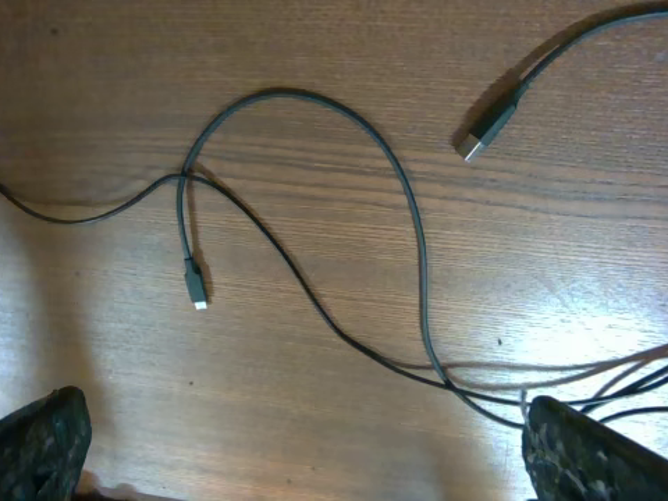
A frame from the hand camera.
With the gripper as reference, the small plug at pixel (195, 283) sits to the left.
Moving straight along its axis, the tool tip reaches the level of the small plug at pixel (195, 283) after twenty-one centimetres.
